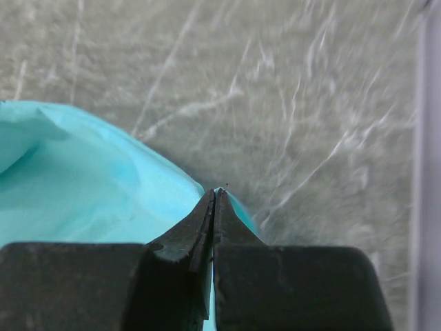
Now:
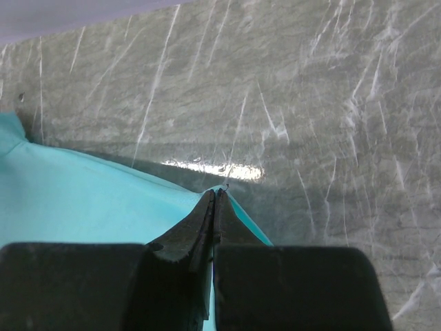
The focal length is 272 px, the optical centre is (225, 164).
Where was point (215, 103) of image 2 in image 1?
[228, 42]
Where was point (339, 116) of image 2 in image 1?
[302, 54]
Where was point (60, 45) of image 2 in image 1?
out of view
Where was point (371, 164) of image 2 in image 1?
[317, 79]
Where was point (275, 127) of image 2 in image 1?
[266, 58]
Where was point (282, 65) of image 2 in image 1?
[272, 26]
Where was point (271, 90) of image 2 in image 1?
[265, 38]
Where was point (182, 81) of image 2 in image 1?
[206, 27]
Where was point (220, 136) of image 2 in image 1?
[230, 61]
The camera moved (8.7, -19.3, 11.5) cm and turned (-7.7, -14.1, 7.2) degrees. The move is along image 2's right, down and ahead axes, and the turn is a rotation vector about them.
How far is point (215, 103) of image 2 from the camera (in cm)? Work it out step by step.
In image 1: (228, 42)
Lens distortion: small
With the camera's turn undone = (228, 42) rotated by (7.7, 14.1, -7.2) degrees = (280, -13)
Disparity in y = -13 − 103 = -116 px
Pixels from centre = -13 − 164 = -177 px
Depth = (focal length × move down − pixels from centre × move ahead) ÷ disparity = (272 × (-19.3) − (-177) × 11.5) ÷ (-116) = (-5249.6 − (-2035.5)) ÷ (-116) = -3214.1 ÷ (-116) = 27.7 cm
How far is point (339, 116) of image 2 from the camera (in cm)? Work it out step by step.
In image 1: (302, 54)
Lens distortion: small
With the camera's turn undone = (302, 54) rotated by (7.7, 14.1, -7.2) degrees = (370, -22)
Disparity in y = -22 − 116 = -138 px
Pixels from centre = -22 − 164 = -186 px
Depth = (focal length × move down − pixels from centre × move ahead) ÷ disparity = (272 × (-19.3) − (-186) × 11.5) ÷ (-138) = (-5249.6 − (-2139)) ÷ (-138) = -3110.6 ÷ (-138) = 22.5 cm
